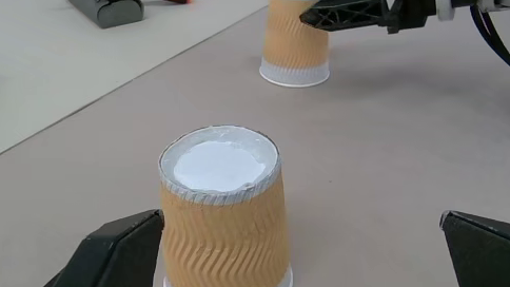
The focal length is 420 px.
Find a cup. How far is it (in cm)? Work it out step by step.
Position in the image: (296, 46)
Opposite edges: (266, 33), (327, 33)
Size in pixels = 327 - 266 = 61 px
Real size ≈ 5.7 cm
Depth = focal length × real size / size in pixels = 420 × 5.7 / 61 = 39.2 cm
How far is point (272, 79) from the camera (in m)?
0.41
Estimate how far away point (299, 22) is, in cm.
37.2
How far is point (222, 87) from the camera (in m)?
0.40
